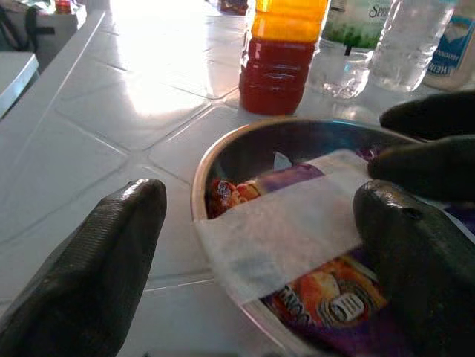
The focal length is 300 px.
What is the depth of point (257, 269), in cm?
9.8
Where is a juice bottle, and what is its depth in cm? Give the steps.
Location: (283, 31)
Opposite edges: (243, 49), (311, 59)
Size in the image = √((311 − 243)² + (59 − 49)²) = 69 px
Actual size ≈ 6.0 cm
Distance from the camera = focal length × actual size ÷ size in the image = 300 × 6.0 ÷ 69 = 26.1 cm
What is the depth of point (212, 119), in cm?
26.5
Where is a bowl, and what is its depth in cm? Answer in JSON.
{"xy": [243, 154], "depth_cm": 16.6}
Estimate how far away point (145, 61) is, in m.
0.389
